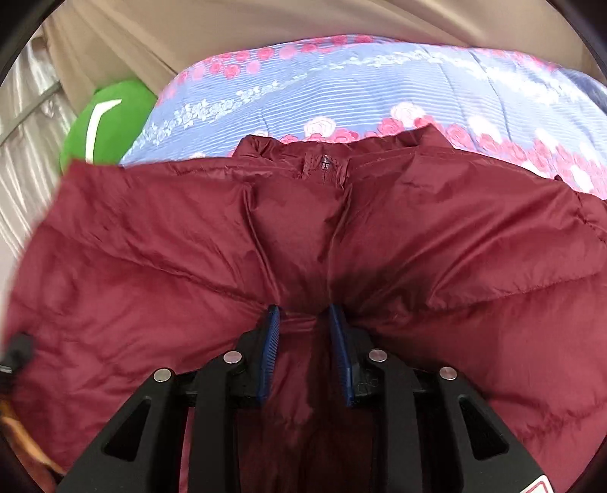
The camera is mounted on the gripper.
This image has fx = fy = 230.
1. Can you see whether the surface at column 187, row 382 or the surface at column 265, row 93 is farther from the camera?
The surface at column 265, row 93
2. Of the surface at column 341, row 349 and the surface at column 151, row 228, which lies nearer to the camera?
The surface at column 341, row 349
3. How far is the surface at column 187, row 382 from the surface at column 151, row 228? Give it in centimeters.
9.7 centimetres
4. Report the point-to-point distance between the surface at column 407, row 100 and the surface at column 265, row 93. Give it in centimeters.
24.5 centimetres
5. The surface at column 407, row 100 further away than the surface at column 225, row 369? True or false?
True
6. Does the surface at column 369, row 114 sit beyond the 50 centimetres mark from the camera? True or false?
False
